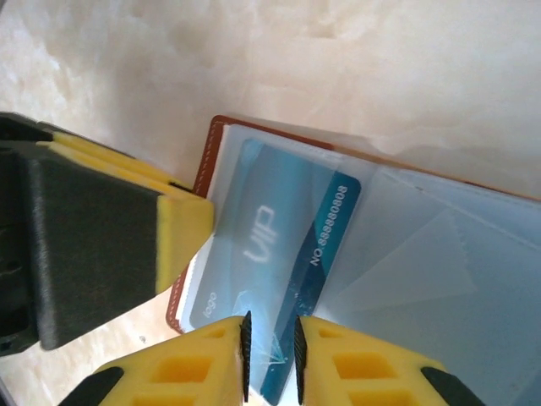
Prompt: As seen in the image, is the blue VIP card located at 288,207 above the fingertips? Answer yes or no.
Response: Yes

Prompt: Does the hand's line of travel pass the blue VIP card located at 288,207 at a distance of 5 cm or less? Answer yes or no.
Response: Yes

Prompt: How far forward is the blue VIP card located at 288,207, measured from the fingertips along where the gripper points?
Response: Approx. 1.4 in

